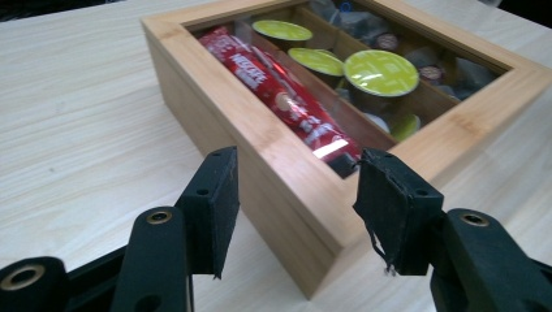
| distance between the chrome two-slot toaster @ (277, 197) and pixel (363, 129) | not in frame |
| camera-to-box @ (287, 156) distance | 0.141 m |
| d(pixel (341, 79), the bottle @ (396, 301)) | no bottle visible |
